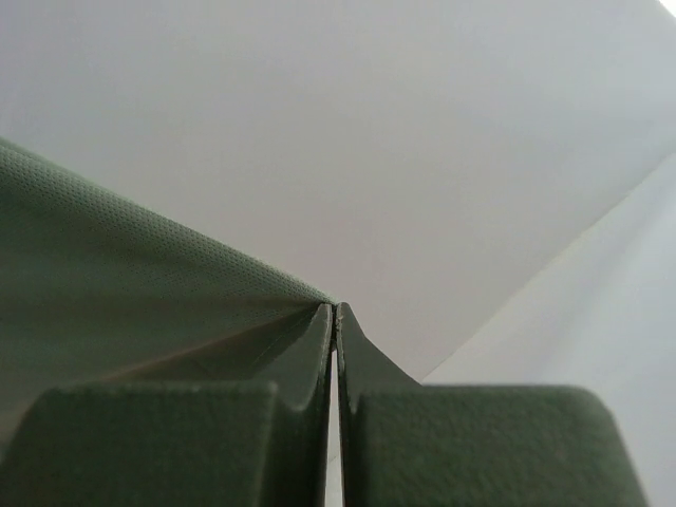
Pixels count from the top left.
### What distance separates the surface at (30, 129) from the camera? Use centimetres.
59.2 cm

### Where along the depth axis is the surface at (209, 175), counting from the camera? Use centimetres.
60.3 cm

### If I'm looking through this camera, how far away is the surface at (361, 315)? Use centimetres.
68.9 cm

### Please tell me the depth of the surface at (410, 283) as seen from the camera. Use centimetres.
65.3 cm

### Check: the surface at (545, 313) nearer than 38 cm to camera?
nope

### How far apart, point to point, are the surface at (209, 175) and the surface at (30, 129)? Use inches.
10.5 in

